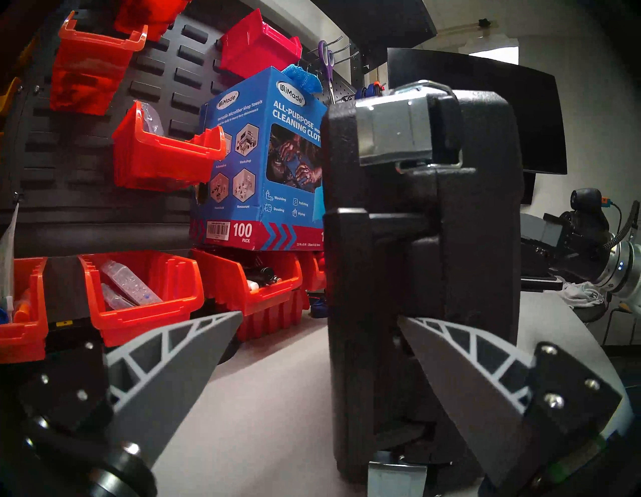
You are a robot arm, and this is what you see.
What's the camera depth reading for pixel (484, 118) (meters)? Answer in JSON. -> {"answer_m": 0.100}
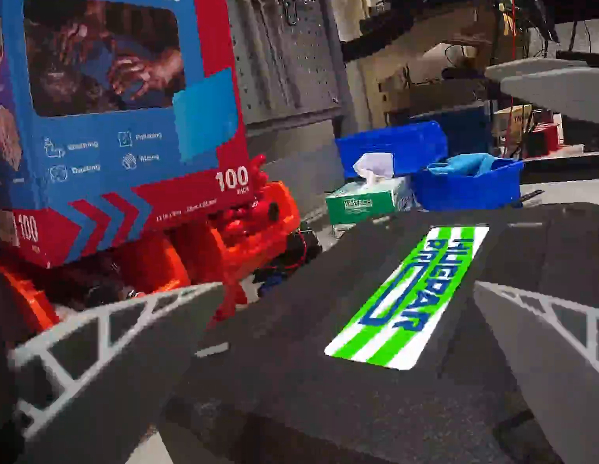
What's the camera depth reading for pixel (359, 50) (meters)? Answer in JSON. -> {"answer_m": 0.754}
